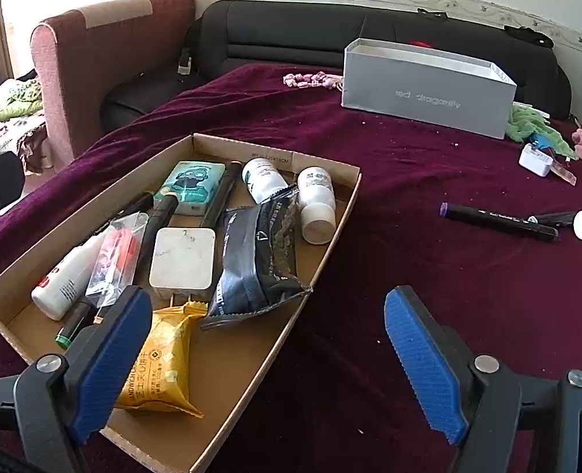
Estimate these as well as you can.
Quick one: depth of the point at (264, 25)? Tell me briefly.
The range from the camera to the point at (264, 25) is 1.409 metres.
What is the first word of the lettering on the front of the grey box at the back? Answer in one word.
Red
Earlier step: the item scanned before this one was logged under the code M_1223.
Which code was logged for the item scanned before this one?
The previously scanned item was logged under the code M_1223.
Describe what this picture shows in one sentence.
A two-fingered gripper with blue pads is held near an open cardboard box containing bottles, markers and small packets, with a grey box and a marker lying further back.
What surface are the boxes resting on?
They are resting on a surface covered with a dark maroon cloth.
